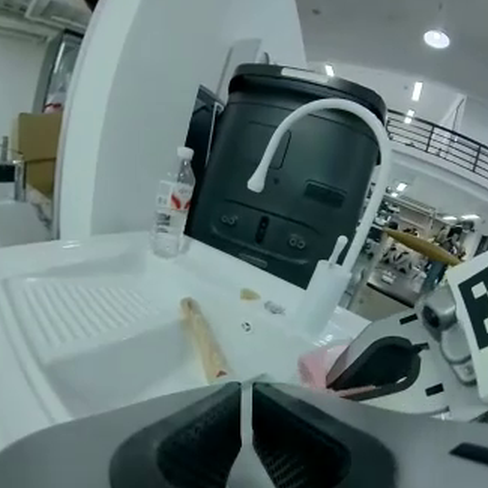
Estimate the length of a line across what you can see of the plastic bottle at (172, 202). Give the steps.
True size ~ 22.8 cm
Edge pixels: (162, 255), (184, 147)
Size in the image = sqrt((184 - 162)**2 + (255 - 147)**2) = 110 px
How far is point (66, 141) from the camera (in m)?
0.472
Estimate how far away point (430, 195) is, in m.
4.119
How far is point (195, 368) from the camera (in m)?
0.392
